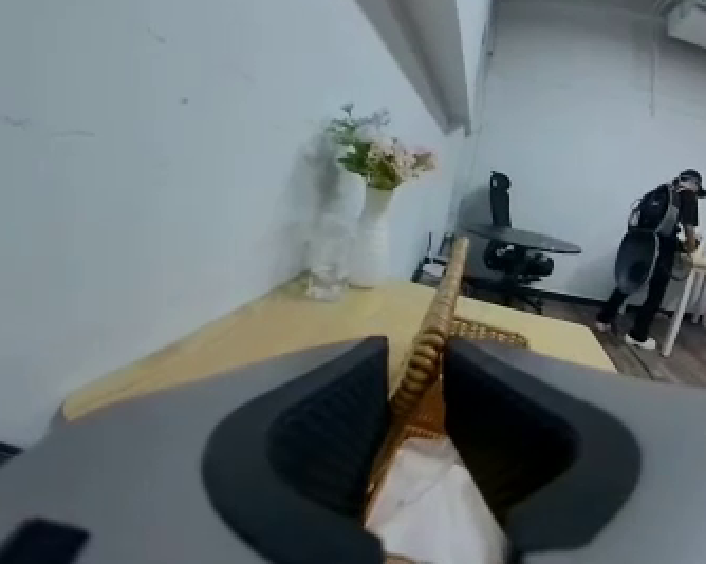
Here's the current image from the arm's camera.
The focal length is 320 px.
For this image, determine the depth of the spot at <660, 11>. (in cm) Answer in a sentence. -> The spot at <660, 11> sits about 149.2 cm away.
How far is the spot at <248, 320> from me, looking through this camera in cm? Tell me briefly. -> Somewhere near 48.0 cm.
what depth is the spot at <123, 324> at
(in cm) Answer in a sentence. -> It's 31.9 cm away.
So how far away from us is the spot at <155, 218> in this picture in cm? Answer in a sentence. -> The spot at <155, 218> sits about 31.6 cm away.
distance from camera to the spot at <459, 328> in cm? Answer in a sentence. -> It's roughly 38.6 cm from the lens.
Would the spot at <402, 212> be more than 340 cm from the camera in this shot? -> No.
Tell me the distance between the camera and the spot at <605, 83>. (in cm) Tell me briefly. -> 203.3 cm, roughly.
